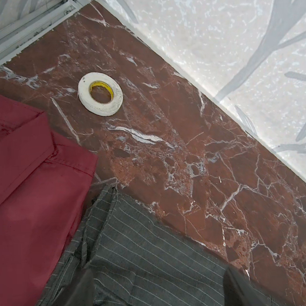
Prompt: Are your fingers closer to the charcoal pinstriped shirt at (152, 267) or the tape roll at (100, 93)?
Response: the charcoal pinstriped shirt

